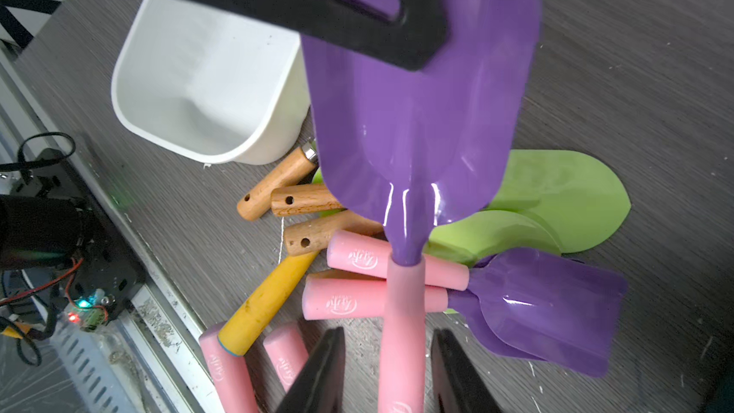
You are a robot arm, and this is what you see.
- If the aim is to nudge the purple shovel at [420, 110] so it ends up nearer the yellow handle at [268, 301], should the gripper contact the purple shovel at [420, 110] on its left or right side from the camera's perspective?
- right
- If a depth map placed the yellow handle at [268, 301] at the distance where the purple shovel at [420, 110] really is, would the mapped distance for the yellow handle at [268, 301] be too low or too high?
- too low
- Suppose a straight sweep across the picture passes the yellow handle at [268, 301] and then the purple shovel at [420, 110]. Does it end on the left or right side?
- right
- Which is safer from a crop that removes the top part of the photo, the purple shovel at [420, 110] or the yellow handle at [268, 301]?
- the yellow handle
- Suppose the image is a map with north at the bottom. Is the purple shovel at [420, 110] north of the yellow handle at [268, 301]?
- no
- If two balls were rolled at equal speed straight from the camera, one to the yellow handle at [268, 301] and one to the purple shovel at [420, 110], which object would be hit later, the purple shovel at [420, 110] or the yellow handle at [268, 301]?
- the yellow handle
